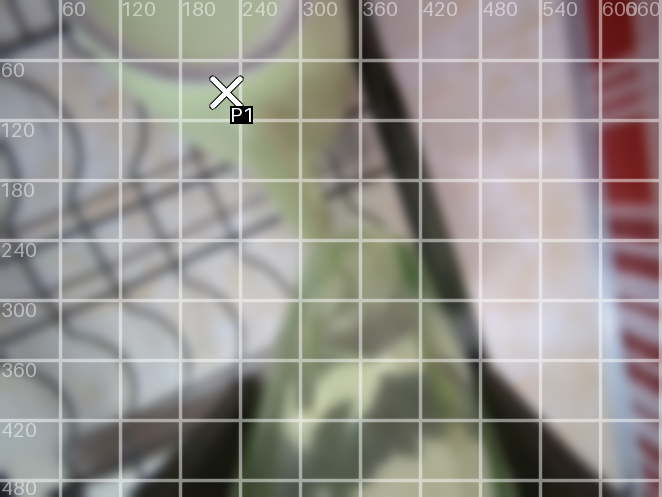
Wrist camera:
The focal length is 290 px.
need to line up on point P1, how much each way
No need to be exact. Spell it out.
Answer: thirty-six millimetres to the left and eighty-five millimetres up
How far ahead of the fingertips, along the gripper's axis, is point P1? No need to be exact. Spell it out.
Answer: eighteen millimetres
